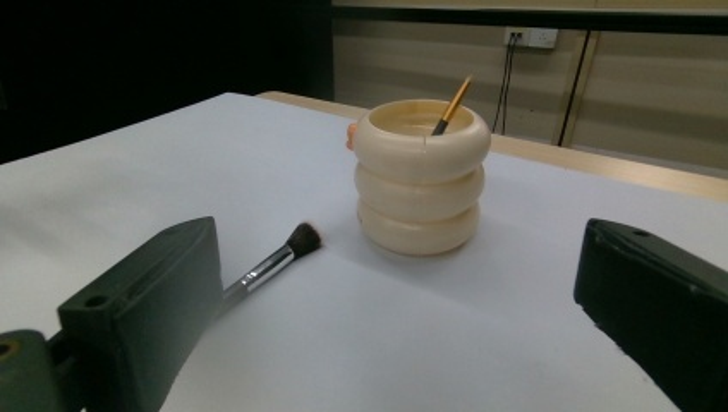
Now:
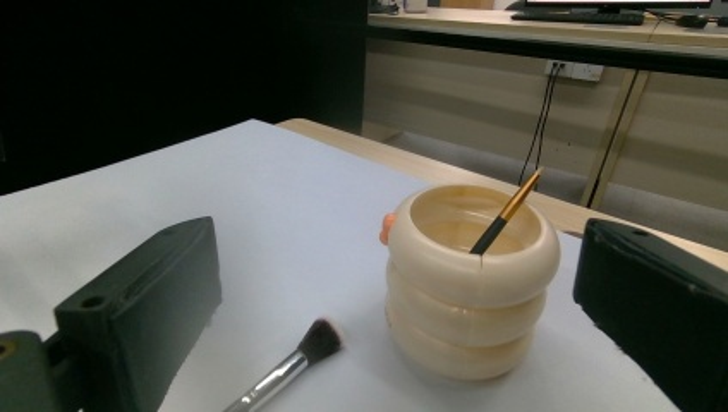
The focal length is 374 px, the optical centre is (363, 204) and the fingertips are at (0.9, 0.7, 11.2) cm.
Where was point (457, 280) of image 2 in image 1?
[407, 159]
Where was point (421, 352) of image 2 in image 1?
[386, 237]
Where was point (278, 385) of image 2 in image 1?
[270, 271]
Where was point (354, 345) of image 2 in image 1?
[333, 243]
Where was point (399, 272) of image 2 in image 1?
[364, 167]
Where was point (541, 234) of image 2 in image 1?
[473, 123]
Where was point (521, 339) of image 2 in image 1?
[468, 211]
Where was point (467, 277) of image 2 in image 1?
[415, 154]
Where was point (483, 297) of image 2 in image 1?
[429, 171]
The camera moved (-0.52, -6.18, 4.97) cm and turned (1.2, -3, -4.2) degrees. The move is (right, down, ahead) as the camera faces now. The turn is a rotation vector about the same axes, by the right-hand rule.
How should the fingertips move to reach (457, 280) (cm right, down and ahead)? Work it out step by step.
Same point in image 1: (407, 159)
Lens distortion: small
Corrected for the turn = (407, 159) rotated by (-1.2, 3, 4.2) degrees = (430, 171)
Parallax in y = 171 - 280 = -109 px
Pixels from centre = 171 - 204 = -33 px
Depth = (focal length · move down - pixels from centre · move ahead) / parallax = (374 · (-6.18) - (-33) · 4.97) / (-109) = (-2311.32 - (-164.01)) / (-109) = -2147.31 / (-109) = 19.7 cm
Right of the camera = (x - centre x) · depth / focal length = (457 - 363) · 19.7 / 374 = 5.0 cm
Down from the camera = (y - centre y) · depth / focal length = (280 - 204) · 19.7 / 374 = 4.0 cm
Offset = (right, down, depth) - fingertips = (5.0, 4.0, 19.7) - (0.9, 0.7, 11.2) = (4.1, 3.3, 8.5) cm
Between the fingers? no
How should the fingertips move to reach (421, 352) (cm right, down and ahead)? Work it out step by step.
Same point in image 1: (386, 237)
Lens distortion: small
Corrected for the turn = (386, 237) rotated by (-1.2, 3, 4.2) degrees = (403, 247)
Parallax in y = 247 - 352 = -105 px
Pixels from centre = 247 - 204 = 43 px
Depth = (focal length · move down - pixels from centre · move ahead) / parallax = (374 · (-6.18) - 43 · 4.97) / (-105) = (-2311.32 - 213.71) / (-105) = -2525.03 / (-105) = 24.0 cm
Right of the camera = (x - centre x) · depth / focal length = (421 - 363) · 24.0 / 374 = 3.7 cm
Down from the camera = (y - centre y) · depth / focal length = (352 - 204) · 24.0 / 374 = 9.5 cm
Offset = (right, down, depth) - fingertips = (3.7, 9.5, 24.0) - (0.9, 0.7, 11.2) = (2.8, 8.8, 12.8) cm
Between the fingers? no
